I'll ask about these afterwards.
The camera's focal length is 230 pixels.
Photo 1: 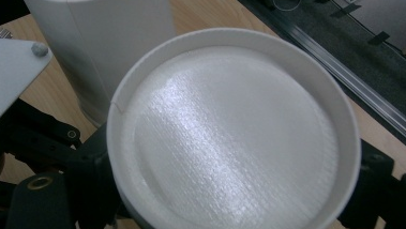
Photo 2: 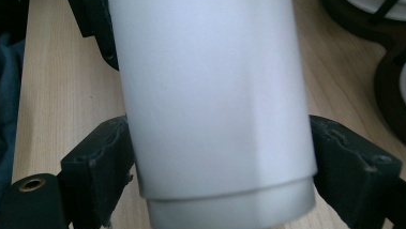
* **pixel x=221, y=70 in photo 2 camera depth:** 6.6 cm
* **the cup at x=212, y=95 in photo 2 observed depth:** 6.6 cm
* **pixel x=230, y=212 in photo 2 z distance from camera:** 6.7 cm
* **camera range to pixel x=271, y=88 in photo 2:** 6.9 cm
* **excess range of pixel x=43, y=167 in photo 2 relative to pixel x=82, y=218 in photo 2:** 10.1 cm
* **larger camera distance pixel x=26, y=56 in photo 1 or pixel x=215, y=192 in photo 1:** pixel x=26, y=56 in photo 1
